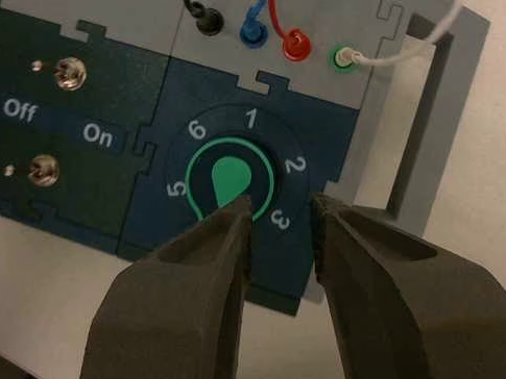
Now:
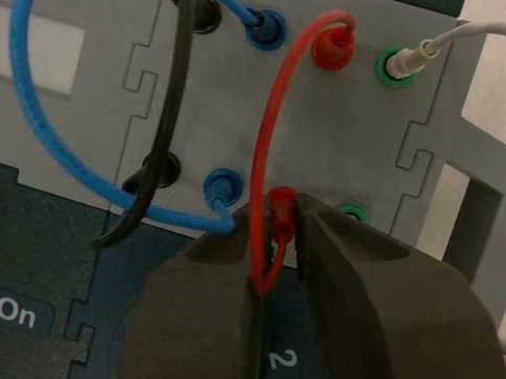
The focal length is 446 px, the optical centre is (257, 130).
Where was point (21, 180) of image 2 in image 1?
[107, 35]
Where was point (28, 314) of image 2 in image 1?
[107, 136]
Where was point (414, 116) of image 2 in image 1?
out of view
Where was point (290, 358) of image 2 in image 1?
[301, 164]
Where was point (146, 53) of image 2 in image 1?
out of view
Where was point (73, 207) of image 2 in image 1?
[144, 53]
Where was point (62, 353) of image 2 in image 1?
[130, 166]
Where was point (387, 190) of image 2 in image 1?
[371, 34]
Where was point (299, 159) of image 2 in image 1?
[308, 14]
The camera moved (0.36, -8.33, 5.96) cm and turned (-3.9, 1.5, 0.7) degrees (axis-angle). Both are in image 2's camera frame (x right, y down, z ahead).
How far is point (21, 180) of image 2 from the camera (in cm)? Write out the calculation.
Same point in image 1: (107, 35)
Lens distortion: small
Corrected for the turn = (107, 35) rotated by (3.9, -1.5, -0.7) degrees = (90, 4)
Disparity in y = 4 - 180 = -176 px
Pixels from centre = 4 - 130 = -126 px
Depth = (focal length * move down - pixels from centre * move ahead) / disparity = (446 * (-8.33) - (-126) * 5.96) / (-176) = (-3715.18 - (-750.96)) / (-176) = -2964.22 / (-176) = 16.8 cm
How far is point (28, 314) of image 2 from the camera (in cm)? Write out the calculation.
Same point in image 1: (107, 136)
Lens distortion: small
Corrected for the turn = (107, 136) rotated by (3.9, -1.5, -0.7) degrees = (94, 107)
Disparity in y = 107 - 314 = -207 px
Pixels from centre = 107 - 130 = -23 px
Depth = (focal length * move down - pixels from centre * move ahead) / disparity = (446 * (-8.33) - (-23) * 5.96) / (-207) = (-3715.18 - (-137.08)) / (-207) = -3578.1 / (-207) = 17.3 cm
